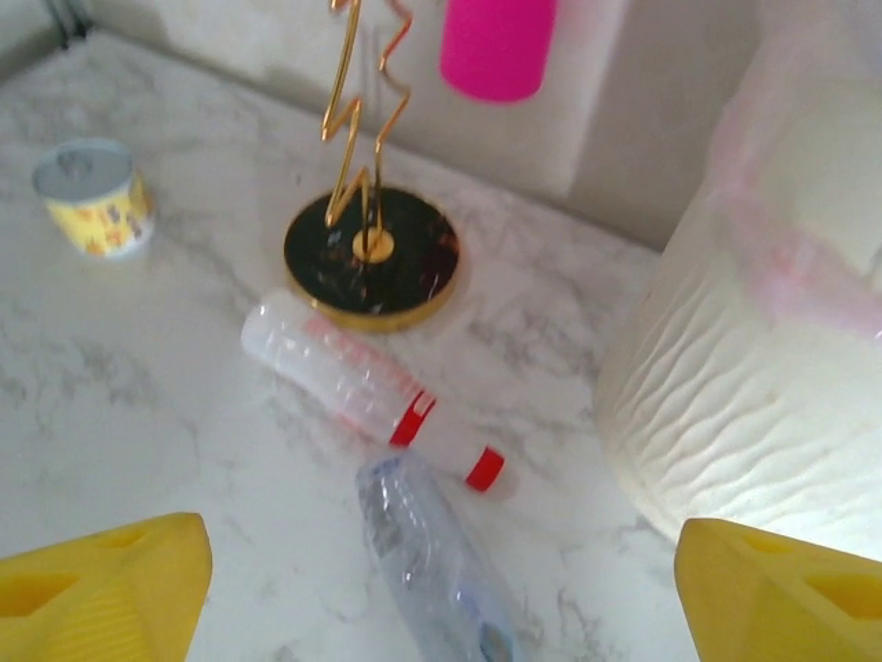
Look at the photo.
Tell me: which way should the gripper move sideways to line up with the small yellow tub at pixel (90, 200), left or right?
left
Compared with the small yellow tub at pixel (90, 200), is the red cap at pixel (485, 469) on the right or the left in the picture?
right
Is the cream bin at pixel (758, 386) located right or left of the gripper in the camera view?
right
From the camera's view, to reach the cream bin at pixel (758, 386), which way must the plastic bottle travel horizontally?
right
